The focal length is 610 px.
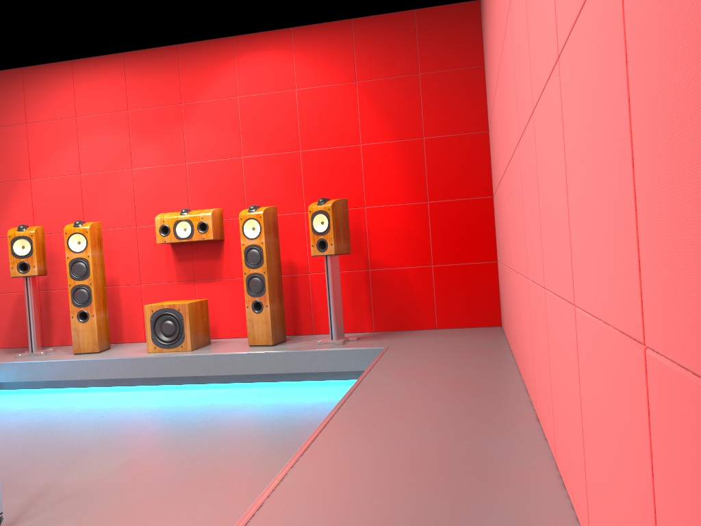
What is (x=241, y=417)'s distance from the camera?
11.4 feet

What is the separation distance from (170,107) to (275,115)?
3.08ft

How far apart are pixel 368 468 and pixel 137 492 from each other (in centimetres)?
114

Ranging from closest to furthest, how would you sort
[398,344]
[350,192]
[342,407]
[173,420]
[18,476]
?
[342,407] → [18,476] → [173,420] → [398,344] → [350,192]

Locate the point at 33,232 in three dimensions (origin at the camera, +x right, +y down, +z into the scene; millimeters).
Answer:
(-2531, -243, 4842)

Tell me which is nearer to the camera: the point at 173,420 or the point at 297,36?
the point at 173,420

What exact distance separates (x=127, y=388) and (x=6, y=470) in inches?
68.4

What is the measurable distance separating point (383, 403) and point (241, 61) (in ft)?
11.4

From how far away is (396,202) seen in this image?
15.7 ft

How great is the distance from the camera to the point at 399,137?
4.77 metres

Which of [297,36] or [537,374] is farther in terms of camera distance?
[297,36]

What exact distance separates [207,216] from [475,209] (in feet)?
6.93

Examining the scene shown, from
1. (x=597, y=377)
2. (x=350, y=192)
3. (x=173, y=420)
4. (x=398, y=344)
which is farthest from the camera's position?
(x=350, y=192)

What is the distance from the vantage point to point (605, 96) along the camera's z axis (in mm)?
844

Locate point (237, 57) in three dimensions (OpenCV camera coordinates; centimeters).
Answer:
(-94, -170, 501)

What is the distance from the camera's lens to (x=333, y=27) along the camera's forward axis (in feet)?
15.9

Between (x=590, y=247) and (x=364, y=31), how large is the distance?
4.20 meters

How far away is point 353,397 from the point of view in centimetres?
270

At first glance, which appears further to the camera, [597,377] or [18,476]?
[18,476]

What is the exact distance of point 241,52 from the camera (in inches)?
197

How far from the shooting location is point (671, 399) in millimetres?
641

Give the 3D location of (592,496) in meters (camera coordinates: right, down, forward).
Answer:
(0.46, 0.45, 1.16)

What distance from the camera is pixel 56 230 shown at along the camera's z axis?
538cm
